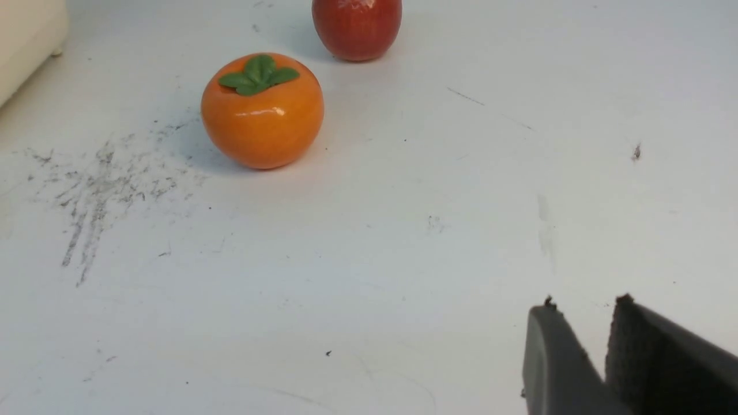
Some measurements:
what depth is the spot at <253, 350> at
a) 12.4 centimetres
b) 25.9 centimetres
b
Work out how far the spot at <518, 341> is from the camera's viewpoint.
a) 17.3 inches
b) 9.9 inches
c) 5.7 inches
b
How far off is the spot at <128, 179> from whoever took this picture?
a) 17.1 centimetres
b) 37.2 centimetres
b
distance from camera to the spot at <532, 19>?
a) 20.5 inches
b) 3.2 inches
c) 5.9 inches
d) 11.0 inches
a
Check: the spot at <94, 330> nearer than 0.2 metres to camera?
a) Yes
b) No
b
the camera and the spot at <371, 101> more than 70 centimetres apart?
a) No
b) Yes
a
